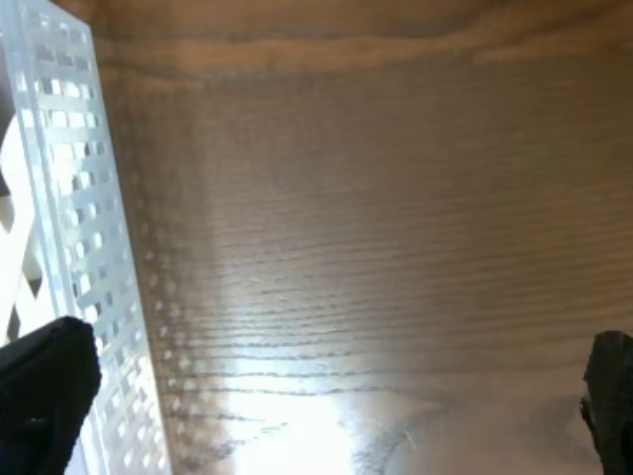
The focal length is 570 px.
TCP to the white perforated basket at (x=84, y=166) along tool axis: 151 millimetres
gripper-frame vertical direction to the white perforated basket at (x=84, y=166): down
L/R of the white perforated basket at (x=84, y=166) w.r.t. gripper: left
